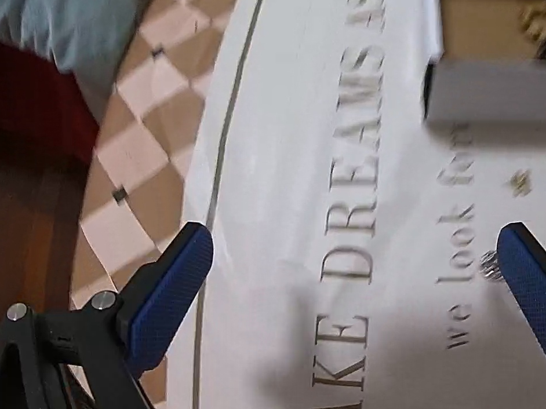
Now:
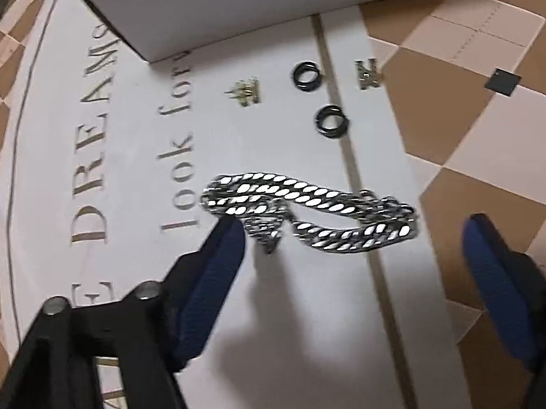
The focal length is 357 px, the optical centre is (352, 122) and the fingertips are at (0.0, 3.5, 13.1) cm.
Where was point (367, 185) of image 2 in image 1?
out of view
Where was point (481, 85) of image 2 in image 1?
out of view
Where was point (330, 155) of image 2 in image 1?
out of view
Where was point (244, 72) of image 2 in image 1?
[517, 163]
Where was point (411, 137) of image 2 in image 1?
out of view
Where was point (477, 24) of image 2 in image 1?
out of view
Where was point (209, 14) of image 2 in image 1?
[508, 109]
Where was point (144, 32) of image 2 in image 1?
[448, 105]
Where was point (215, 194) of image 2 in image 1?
[491, 262]
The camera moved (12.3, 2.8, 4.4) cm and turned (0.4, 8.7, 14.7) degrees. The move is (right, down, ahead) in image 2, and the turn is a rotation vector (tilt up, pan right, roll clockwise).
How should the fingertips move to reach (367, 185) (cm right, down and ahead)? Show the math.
In image 1: out of view, so can't triangulate
Depth by eye: about 13.9 cm
Right of the camera = (x - centre x) * depth / focal length = (367 - 352) * 13.9 / 357 = 0.6 cm
Down from the camera = (y - centre y) * depth / focal length = (185 - 122) * 13.9 / 357 = 2.5 cm
From the fingertips = (right, down, depth) - fingertips = (0.6, 2.5, 13.9) - (0.0, 3.5, 13.1) = (0.6, -1.0, 0.8) cm
Between the fingers? maybe
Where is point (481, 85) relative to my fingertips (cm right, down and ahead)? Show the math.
In image 1: out of view, so can't triangulate
Depth by eye: about 15.2 cm
Right of the camera: about 5.8 cm
Down from the camera: about -1.7 cm
From the fingertips = (right, down, depth) - fingertips = (5.8, -1.7, 15.2) - (0.0, 3.5, 13.1) = (5.8, -5.2, 2.1) cm
Between the fingers? no
